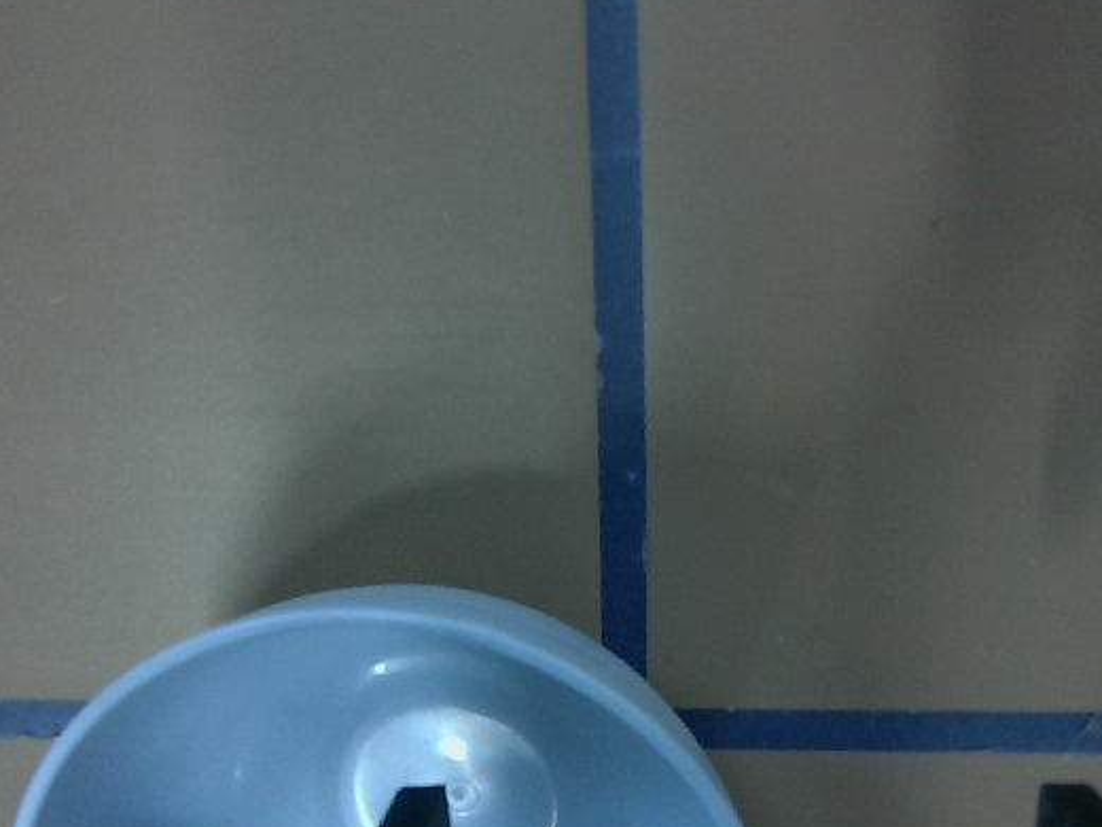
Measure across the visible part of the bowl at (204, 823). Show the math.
Physical span ≈ 12.2 cm
Edges: (28, 789), (723, 789)
Apparent span = 723 - 28 = 695 px
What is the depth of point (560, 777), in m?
0.22
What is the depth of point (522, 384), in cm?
20.6
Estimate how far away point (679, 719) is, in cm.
22.2
